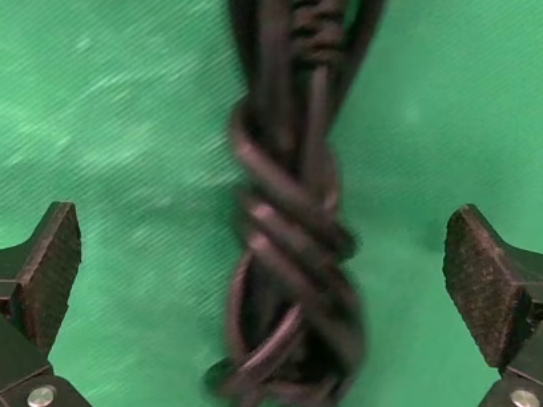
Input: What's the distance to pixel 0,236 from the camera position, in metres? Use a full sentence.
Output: The estimated depth of pixel 0,236 from the camera is 0.170 metres.
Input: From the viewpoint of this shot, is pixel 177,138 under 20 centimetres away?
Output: Yes.
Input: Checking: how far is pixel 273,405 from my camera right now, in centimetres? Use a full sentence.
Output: In camera coordinates, pixel 273,405 has a depth of 16.1 centimetres.
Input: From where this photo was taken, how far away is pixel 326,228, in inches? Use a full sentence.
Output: Along the camera's viewing axis, pixel 326,228 is 5.7 inches out.
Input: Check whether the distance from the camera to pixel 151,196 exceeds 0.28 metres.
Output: No.
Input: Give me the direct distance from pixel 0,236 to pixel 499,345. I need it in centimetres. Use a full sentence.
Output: A string stretched from pixel 0,236 to pixel 499,345 would measure 13.9 centimetres.
